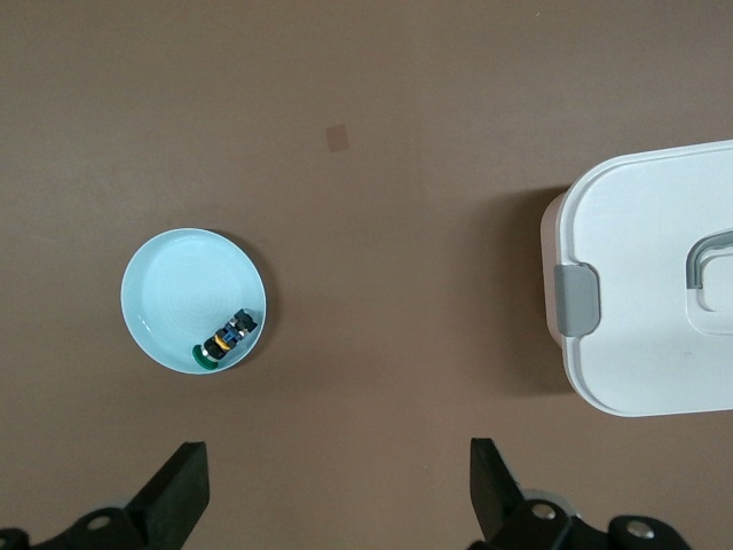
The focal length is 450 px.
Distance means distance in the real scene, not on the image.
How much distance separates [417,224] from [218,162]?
0.254 m

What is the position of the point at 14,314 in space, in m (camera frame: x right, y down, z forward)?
(-0.471, 0.046, 0.582)

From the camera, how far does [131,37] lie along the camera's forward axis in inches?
20.54

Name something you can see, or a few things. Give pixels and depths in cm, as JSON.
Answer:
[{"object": "light blue plate", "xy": [171, 285], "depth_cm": 56.3}]

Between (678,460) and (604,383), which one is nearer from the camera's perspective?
(604,383)

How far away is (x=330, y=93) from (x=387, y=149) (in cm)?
9.3

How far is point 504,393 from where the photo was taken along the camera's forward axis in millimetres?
563

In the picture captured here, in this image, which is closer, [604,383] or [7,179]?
[604,383]

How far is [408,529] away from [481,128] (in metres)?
0.528

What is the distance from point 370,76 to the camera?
51.4 centimetres

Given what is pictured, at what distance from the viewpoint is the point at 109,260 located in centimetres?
56.4

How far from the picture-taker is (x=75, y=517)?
623mm

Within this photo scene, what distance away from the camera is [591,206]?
1.222 ft

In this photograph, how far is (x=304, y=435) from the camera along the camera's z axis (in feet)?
1.923

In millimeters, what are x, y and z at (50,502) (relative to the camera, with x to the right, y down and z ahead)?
(-450, 314, 621)

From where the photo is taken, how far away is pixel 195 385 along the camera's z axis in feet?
1.914

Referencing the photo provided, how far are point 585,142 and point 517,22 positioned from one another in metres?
0.157

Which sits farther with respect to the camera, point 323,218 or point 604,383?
point 323,218
